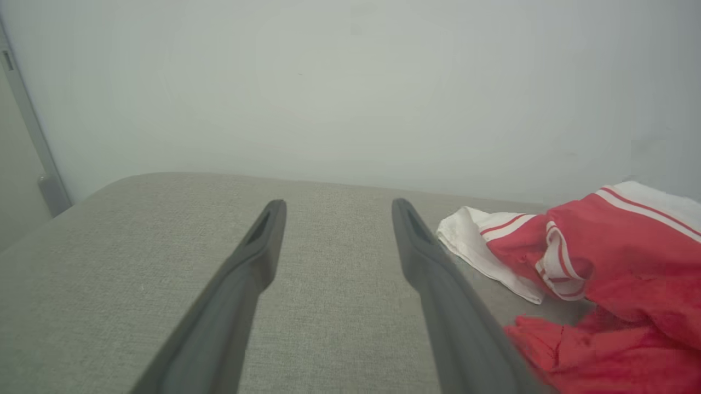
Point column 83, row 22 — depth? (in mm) 485 mm
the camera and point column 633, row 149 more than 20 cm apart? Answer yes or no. yes
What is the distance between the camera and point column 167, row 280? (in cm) 24.9 cm
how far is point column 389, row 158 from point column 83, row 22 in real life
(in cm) 67.1 cm
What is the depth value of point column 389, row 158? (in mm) 618 mm
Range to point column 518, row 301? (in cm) 26.8 cm
